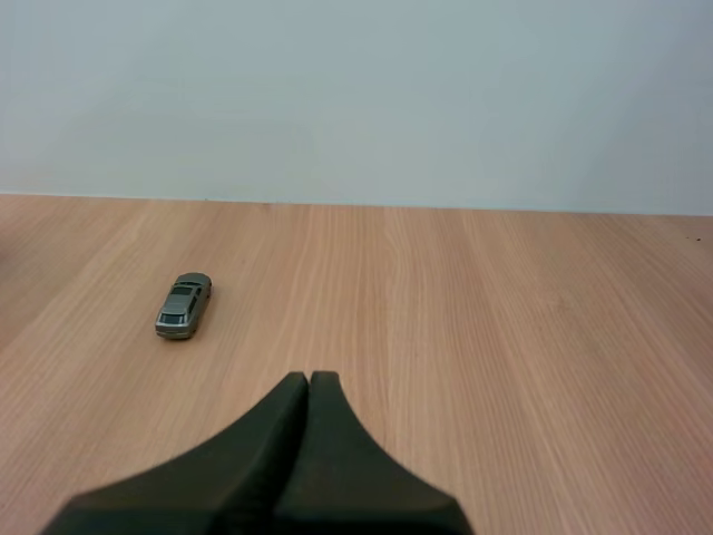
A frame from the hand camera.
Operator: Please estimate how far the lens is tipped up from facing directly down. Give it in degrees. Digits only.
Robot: 55
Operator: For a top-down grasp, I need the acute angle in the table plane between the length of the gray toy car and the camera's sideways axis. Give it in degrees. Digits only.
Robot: 88
